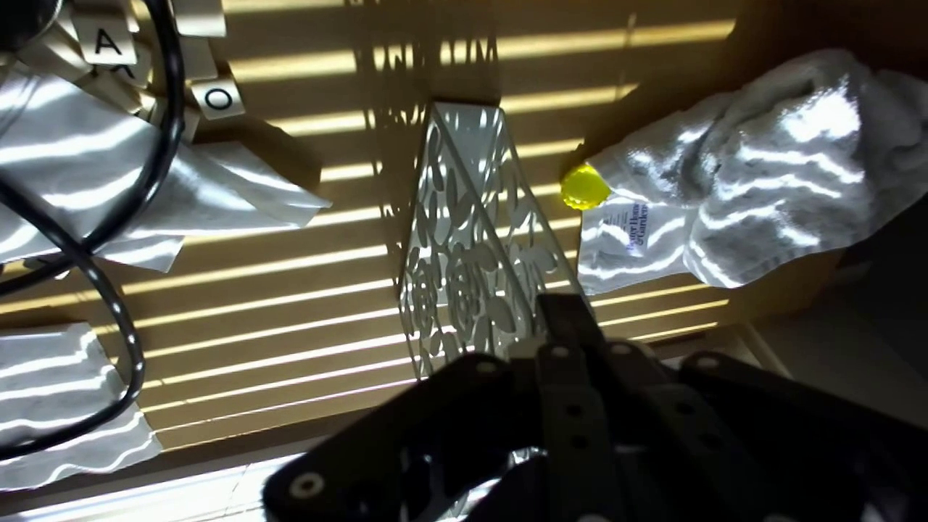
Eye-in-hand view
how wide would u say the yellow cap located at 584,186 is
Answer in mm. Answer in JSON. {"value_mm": 28}
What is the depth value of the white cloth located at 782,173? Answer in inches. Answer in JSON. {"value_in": 12.9}
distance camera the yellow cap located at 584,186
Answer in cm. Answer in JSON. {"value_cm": 33.6}
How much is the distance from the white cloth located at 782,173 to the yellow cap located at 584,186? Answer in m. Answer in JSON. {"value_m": 0.120}
